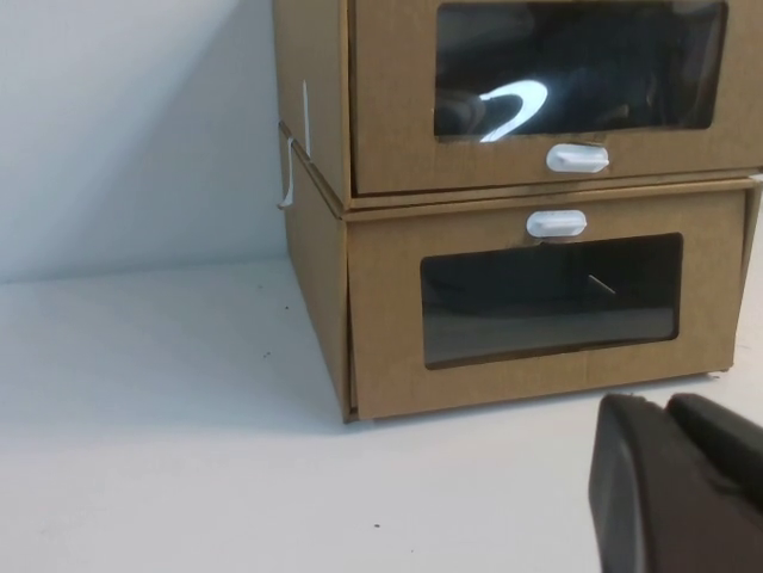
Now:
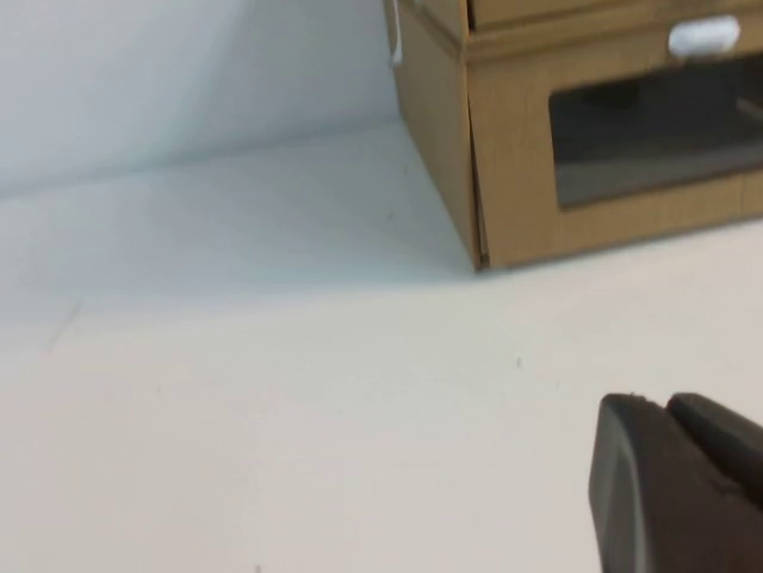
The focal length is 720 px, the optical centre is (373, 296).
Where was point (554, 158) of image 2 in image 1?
[423, 319]
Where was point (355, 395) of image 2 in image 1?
[203, 550]
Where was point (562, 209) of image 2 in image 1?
[428, 368]
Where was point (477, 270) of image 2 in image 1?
[346, 422]
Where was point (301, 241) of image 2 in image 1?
[170, 373]
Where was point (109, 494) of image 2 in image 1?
out of view
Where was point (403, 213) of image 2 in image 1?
[279, 352]
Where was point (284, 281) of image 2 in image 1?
[145, 415]
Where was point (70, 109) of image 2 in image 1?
out of view
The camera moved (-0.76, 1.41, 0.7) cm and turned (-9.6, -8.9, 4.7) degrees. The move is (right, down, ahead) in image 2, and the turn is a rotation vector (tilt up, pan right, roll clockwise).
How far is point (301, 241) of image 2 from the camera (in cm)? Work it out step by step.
Same point in image 1: (170, 373)
Lens distortion: small
With the camera's turn undone = (170, 373) rotated by (9.6, 8.9, -4.7) degrees = (289, 263)
Parallax in y = 263 − 241 = 22 px
Pixels from centre = 263 − 296 = -33 px
Depth = (focal length × move down − pixels from centre × move ahead) ÷ parallax = (720 × 1.41 − (-33) × 0.7) ÷ 22 = (1015.2 − (-23.1)) ÷ 22 = 1038.3 ÷ 22 = 47.2 cm
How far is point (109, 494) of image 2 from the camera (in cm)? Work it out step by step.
Same point in image 1: out of view, so can't triangulate
Depth ≈ 31.1 cm
